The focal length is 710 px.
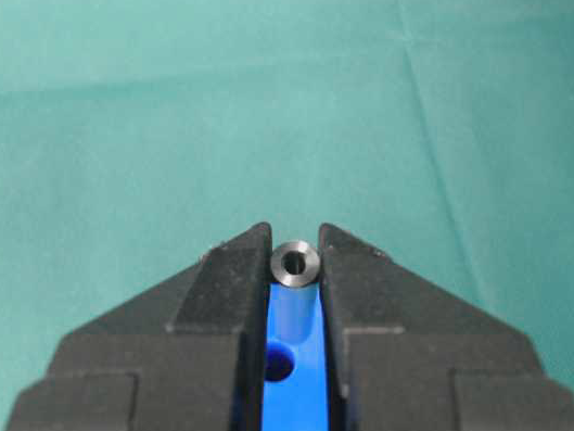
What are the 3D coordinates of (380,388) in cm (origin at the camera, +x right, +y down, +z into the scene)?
(1.1, 2.1, 8.6)

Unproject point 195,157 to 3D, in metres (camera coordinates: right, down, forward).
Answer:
(-0.041, -0.026, 0.320)

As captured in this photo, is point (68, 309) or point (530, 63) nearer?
point (68, 309)

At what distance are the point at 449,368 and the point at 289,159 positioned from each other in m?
0.238

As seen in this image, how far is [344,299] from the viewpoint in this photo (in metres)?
0.111

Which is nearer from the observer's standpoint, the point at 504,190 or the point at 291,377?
the point at 291,377

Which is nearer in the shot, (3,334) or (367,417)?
(367,417)

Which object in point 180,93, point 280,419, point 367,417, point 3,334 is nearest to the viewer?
point 367,417

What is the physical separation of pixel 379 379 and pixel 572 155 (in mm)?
261

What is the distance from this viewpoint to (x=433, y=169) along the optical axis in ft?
1.030

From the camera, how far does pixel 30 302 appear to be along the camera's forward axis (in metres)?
0.289

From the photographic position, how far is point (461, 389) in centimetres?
8.2

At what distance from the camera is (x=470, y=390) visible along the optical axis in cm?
8.2

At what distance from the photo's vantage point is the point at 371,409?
0.084 meters

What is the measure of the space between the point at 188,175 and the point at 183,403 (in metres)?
0.241

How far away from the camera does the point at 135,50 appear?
1.153 feet

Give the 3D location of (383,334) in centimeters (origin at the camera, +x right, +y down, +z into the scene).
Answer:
(1.3, 1.6, 9.6)

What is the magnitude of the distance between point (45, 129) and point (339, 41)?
0.148 m

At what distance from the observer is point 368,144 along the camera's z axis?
12.65 inches

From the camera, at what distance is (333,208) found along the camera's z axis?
306mm

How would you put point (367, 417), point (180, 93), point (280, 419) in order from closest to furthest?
point (367, 417)
point (280, 419)
point (180, 93)

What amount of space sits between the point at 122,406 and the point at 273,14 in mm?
307
